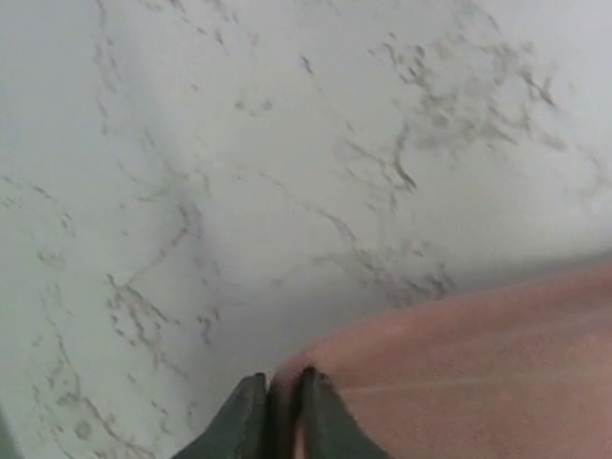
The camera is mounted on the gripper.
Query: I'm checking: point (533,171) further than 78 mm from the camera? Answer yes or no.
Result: yes
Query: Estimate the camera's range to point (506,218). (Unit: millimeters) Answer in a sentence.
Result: The image puts point (506,218) at a depth of 166 mm.
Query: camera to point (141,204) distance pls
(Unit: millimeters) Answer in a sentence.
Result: Point (141,204) lies at roughly 169 mm from the camera.
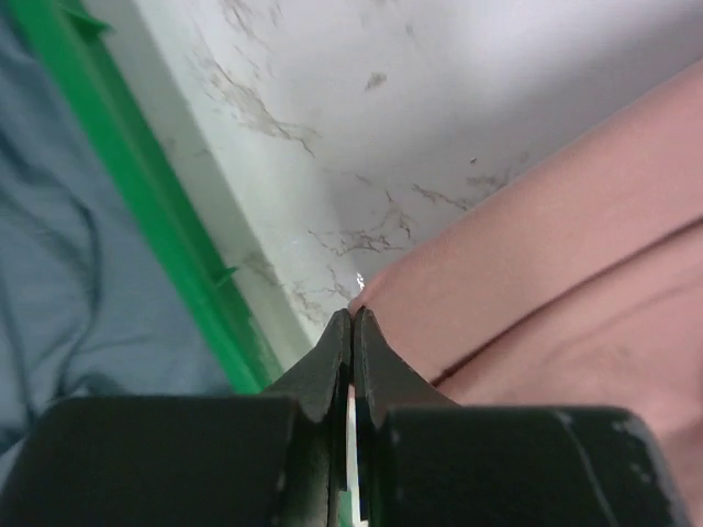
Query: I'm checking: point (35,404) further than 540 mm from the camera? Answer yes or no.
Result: no
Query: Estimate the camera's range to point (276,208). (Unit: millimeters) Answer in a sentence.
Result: The image puts point (276,208) at a depth of 227 mm.
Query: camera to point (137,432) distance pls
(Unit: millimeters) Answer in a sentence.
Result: Point (137,432) lies at roughly 32 mm from the camera.
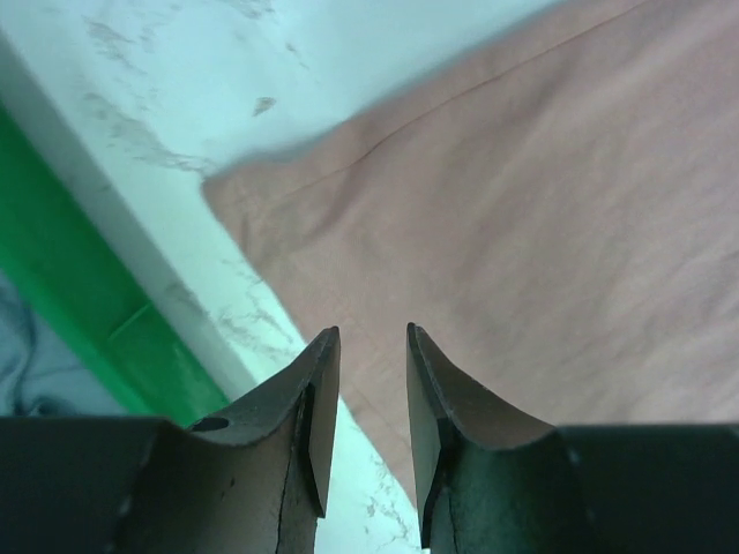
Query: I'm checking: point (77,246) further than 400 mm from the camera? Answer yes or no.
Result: no
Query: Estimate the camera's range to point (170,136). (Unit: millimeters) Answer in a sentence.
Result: The image puts point (170,136) at a depth of 211 mm.
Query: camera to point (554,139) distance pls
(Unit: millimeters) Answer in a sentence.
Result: Point (554,139) lies at roughly 196 mm from the camera.
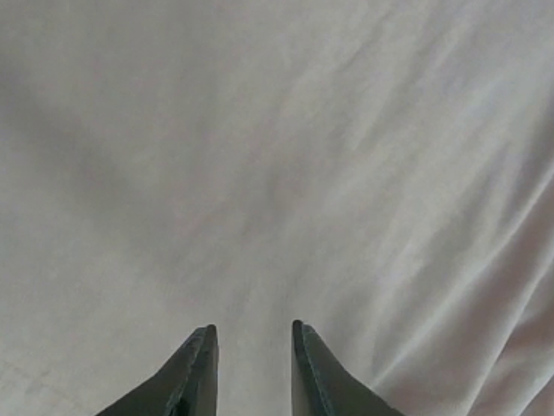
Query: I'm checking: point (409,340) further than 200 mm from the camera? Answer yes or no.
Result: yes
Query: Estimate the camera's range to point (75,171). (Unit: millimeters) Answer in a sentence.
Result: The image puts point (75,171) at a depth of 200 mm.
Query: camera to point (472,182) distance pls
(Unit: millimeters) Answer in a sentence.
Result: Point (472,182) lies at roughly 240 mm from the camera.
